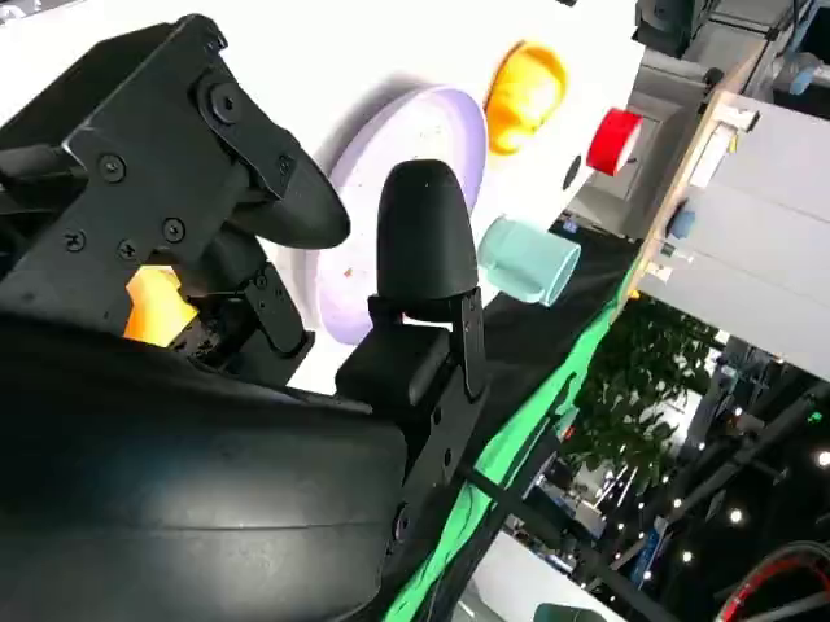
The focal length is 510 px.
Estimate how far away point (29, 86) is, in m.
0.160
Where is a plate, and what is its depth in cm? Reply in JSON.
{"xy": [365, 195], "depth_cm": 33.2}
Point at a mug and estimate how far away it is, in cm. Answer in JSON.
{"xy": [528, 262], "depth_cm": 56.1}
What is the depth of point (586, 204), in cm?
239.1
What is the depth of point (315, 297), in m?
0.315
